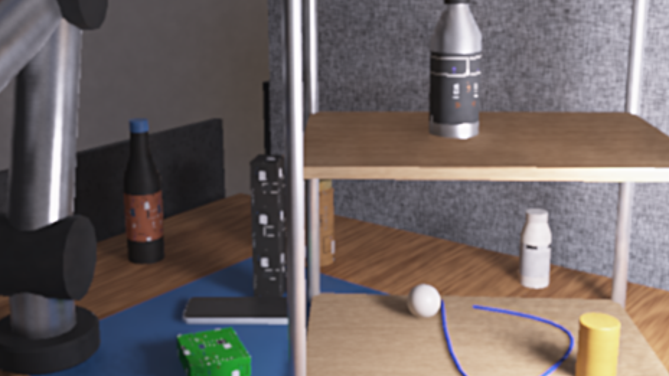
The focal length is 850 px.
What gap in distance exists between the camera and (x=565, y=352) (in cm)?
105.4

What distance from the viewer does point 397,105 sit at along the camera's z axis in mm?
1605

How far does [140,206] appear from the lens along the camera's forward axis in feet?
4.365

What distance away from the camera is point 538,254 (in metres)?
1.266

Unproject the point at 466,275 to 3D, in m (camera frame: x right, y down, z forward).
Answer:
(0.198, 0.132, 1.322)

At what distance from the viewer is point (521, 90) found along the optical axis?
1.454m

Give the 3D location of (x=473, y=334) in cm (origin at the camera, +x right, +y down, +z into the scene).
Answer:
(17.3, 18.4, 110.3)

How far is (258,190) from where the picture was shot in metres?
1.184

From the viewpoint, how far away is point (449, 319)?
1.147m

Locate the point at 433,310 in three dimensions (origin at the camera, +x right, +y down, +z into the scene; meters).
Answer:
(0.127, 0.158, 1.133)

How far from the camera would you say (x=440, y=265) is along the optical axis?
4.465 feet

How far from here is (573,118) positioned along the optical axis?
1.094 metres
